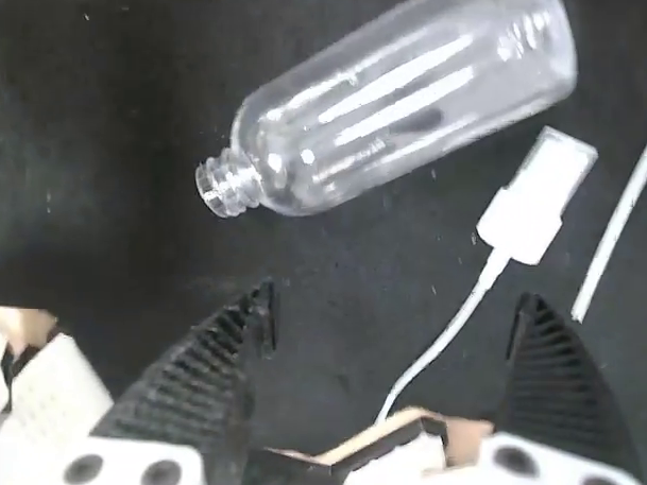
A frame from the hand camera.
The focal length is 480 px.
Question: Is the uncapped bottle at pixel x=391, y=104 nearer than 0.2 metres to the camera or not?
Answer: Yes

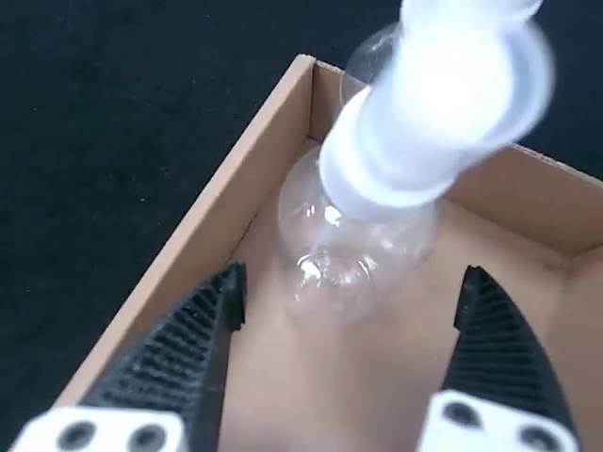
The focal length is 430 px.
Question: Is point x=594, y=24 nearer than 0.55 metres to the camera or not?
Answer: Yes

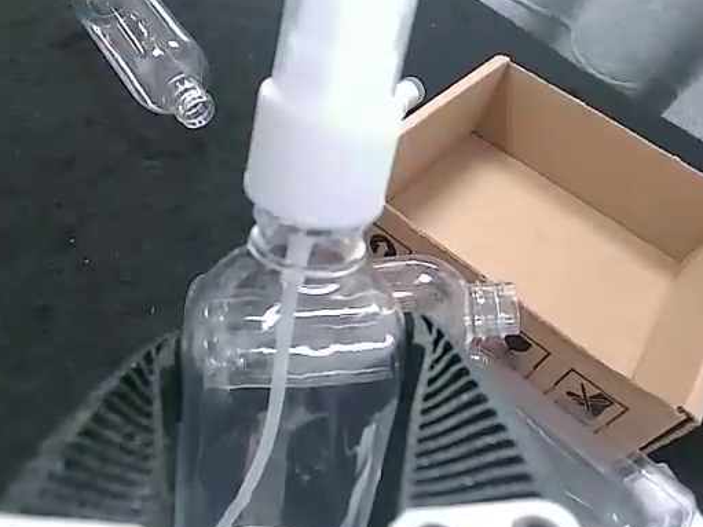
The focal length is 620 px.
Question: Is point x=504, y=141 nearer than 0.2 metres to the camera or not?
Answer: No

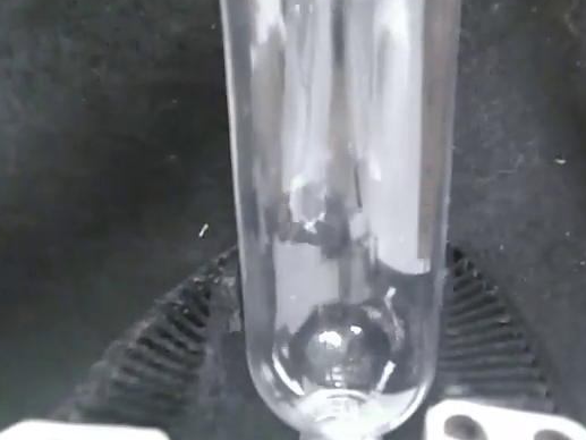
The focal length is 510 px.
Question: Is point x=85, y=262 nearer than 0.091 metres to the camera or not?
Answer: No

